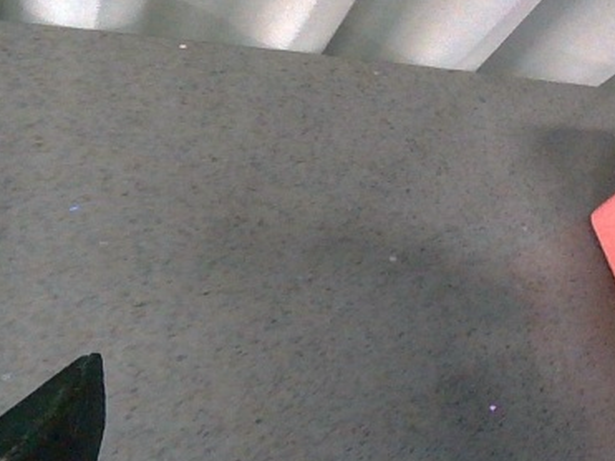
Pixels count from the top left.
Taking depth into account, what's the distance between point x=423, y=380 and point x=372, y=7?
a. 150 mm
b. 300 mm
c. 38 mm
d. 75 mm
b. 300 mm
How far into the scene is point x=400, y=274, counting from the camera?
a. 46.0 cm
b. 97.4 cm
a. 46.0 cm
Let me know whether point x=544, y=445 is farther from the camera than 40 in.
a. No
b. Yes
a. No
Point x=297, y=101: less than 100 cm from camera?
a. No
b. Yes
b. Yes
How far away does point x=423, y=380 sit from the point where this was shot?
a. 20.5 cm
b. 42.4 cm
b. 42.4 cm
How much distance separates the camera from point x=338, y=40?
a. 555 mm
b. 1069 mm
a. 555 mm
